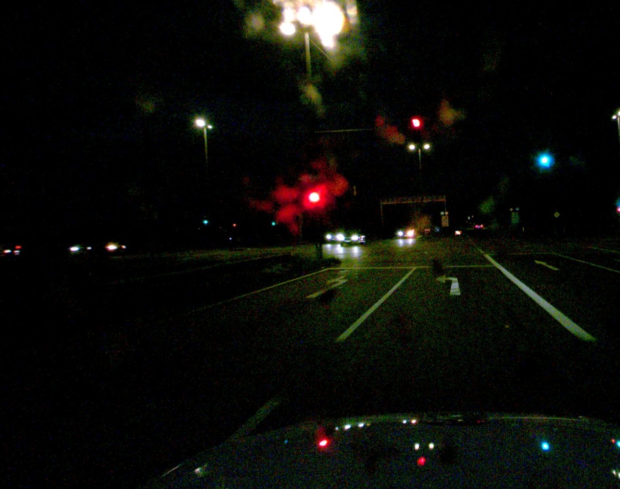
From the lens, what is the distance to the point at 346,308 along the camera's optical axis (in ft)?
31.7

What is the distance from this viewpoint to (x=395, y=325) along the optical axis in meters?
7.72

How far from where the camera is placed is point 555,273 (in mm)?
14341

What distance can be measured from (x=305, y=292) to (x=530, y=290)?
5.77 metres

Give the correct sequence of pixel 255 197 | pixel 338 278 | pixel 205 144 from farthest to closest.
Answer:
pixel 255 197, pixel 205 144, pixel 338 278

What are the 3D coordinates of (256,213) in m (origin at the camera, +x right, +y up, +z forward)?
(-7.09, 4.31, 70.74)

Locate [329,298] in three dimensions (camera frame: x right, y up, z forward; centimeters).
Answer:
(48, -125, 1157)

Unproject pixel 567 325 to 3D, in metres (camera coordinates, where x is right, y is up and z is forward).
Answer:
(3.95, -1.27, 6.77)

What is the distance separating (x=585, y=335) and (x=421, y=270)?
1143cm

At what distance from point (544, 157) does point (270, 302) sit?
22.5m

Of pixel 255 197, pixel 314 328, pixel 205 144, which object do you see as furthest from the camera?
pixel 255 197

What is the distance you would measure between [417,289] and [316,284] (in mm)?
3647

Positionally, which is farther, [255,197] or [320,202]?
[255,197]

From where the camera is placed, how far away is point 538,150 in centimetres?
2683

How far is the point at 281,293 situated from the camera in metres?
13.1

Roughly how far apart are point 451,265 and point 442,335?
13.4 metres

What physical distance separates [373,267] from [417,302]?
9.67 meters

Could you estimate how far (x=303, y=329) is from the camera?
26.3 ft

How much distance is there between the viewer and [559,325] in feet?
22.3

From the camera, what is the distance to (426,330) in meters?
7.14

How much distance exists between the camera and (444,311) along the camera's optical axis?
8666 millimetres

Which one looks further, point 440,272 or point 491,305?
point 440,272

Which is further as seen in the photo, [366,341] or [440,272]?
[440,272]
